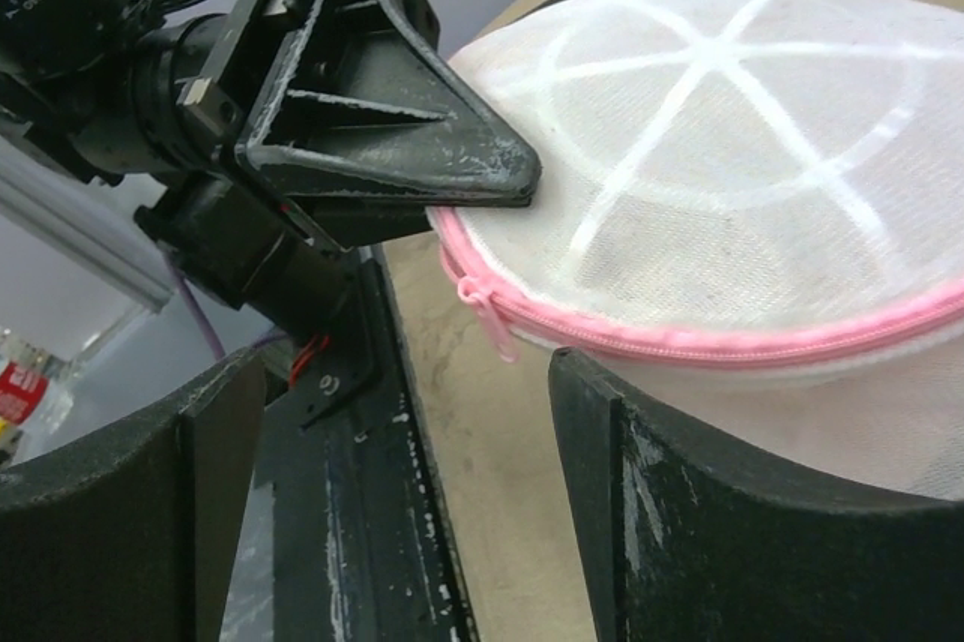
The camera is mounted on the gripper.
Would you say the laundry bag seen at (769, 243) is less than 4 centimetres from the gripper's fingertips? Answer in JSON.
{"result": false}
